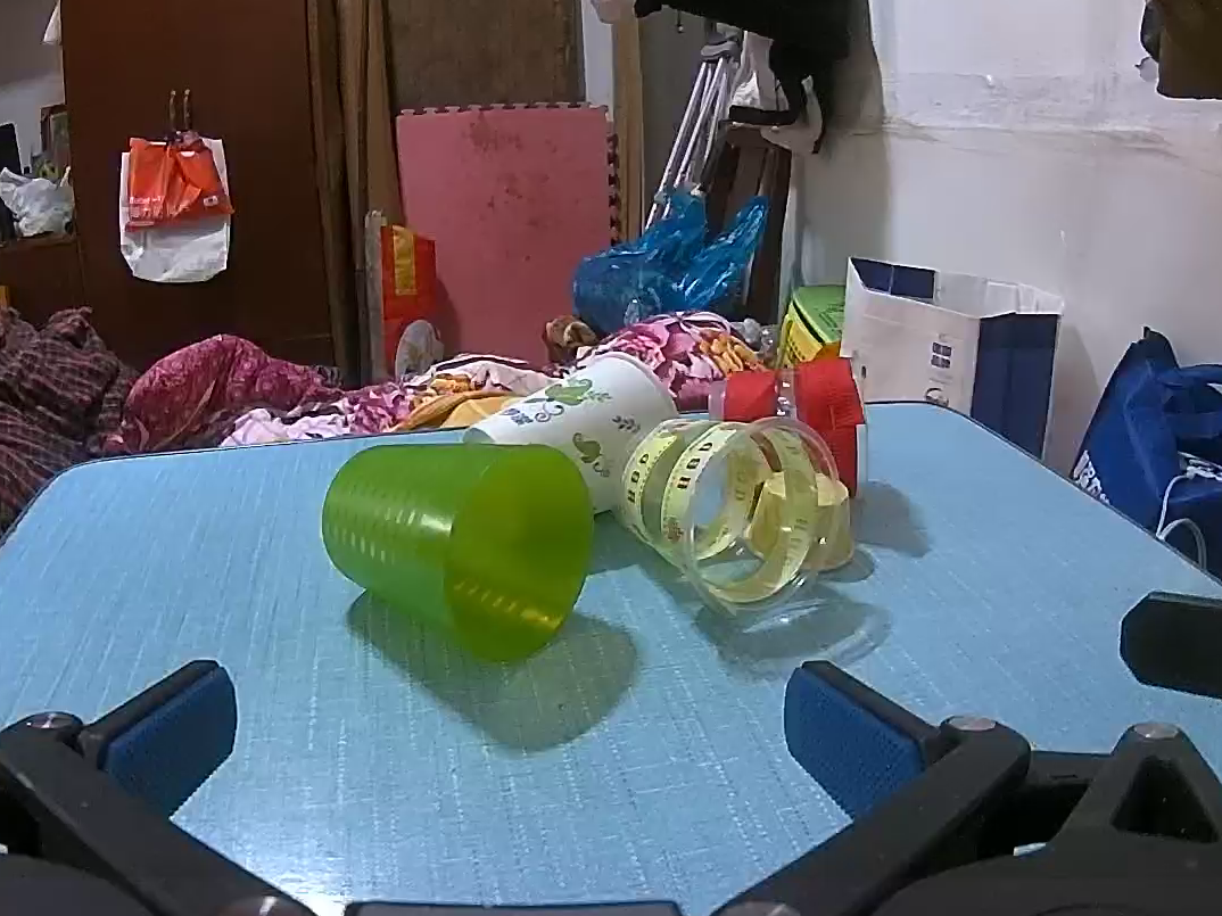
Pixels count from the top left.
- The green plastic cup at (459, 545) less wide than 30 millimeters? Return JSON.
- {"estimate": false}
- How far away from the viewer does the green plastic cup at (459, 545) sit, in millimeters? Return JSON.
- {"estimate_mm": 257}
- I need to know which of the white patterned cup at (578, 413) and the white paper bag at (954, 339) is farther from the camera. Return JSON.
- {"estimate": "white paper bag"}
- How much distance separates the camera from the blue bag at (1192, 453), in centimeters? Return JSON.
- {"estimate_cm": 57.2}
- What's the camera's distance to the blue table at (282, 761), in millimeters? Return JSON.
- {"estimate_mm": 233}
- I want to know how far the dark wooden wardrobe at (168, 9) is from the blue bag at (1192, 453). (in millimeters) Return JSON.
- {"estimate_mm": 2478}
